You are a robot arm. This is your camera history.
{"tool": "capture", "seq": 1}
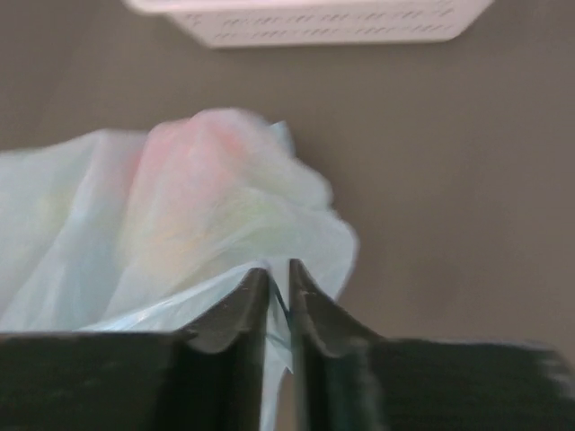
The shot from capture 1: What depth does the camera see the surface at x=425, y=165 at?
It's roughly 330 millimetres from the lens.
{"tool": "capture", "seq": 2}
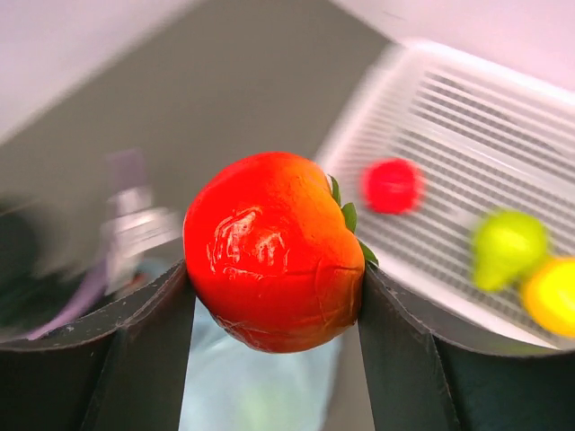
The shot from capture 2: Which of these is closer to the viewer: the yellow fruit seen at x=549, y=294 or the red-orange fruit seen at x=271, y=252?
The nearer one is the red-orange fruit.
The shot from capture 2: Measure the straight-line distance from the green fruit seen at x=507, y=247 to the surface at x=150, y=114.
501 millimetres
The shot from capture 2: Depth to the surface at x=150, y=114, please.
That's 527 millimetres.
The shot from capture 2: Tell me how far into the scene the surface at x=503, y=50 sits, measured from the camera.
That's 435 millimetres.
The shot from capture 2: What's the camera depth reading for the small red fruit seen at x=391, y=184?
I'd estimate 392 millimetres.
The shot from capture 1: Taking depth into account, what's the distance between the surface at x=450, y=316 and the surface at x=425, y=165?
Just about 138 millimetres.
